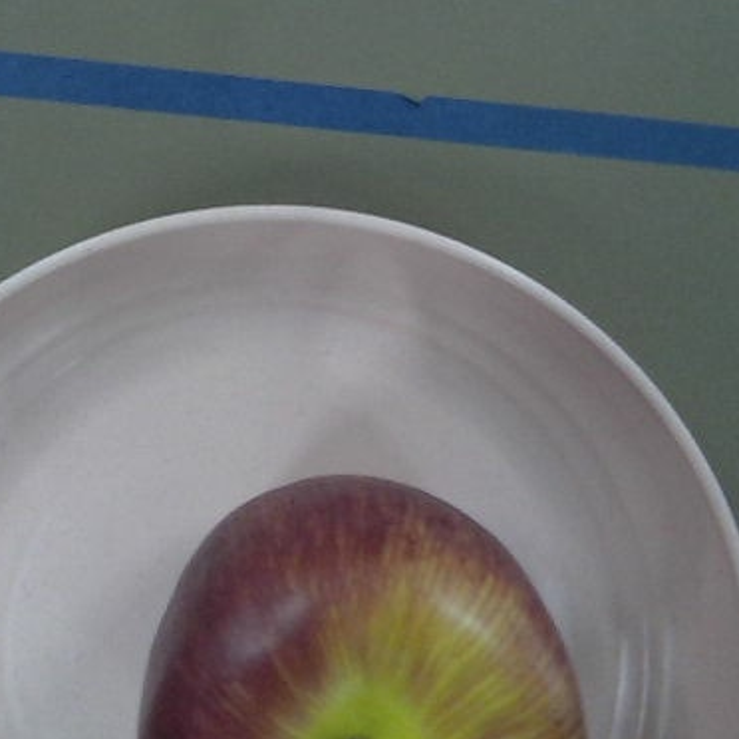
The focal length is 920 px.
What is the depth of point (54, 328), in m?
0.19
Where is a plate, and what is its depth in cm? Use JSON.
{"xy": [12, 505], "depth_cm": 20.3}
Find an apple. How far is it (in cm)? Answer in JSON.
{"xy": [344, 610], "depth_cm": 14.9}
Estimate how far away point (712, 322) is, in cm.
21.1
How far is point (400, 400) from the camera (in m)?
0.20
